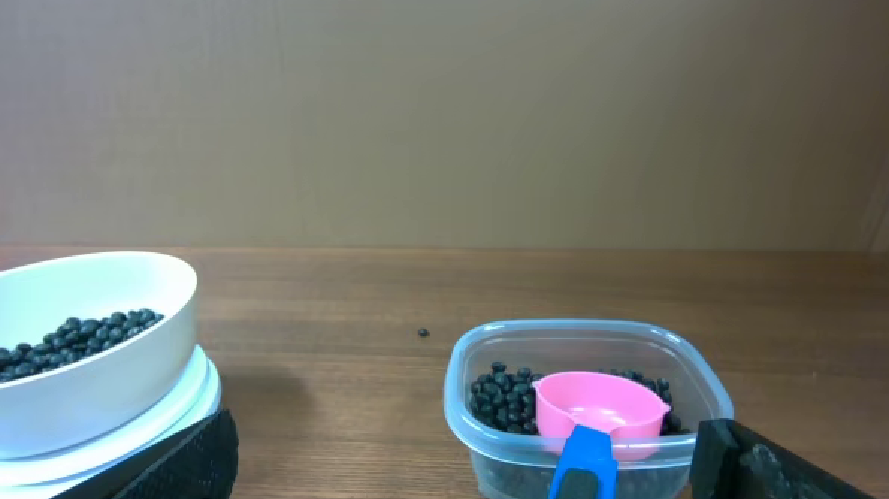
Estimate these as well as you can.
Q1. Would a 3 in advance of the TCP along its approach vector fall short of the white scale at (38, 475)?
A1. Yes

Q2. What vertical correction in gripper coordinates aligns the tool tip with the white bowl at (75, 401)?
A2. 4.0 in down

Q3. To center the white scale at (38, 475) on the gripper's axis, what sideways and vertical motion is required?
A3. 9.6 in left and 5.8 in down

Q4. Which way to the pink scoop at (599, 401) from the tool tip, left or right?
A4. Right

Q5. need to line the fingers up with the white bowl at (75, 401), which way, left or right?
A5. Left

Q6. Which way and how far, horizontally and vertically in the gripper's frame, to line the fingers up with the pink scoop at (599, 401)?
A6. 3.1 in right and 5.3 in down

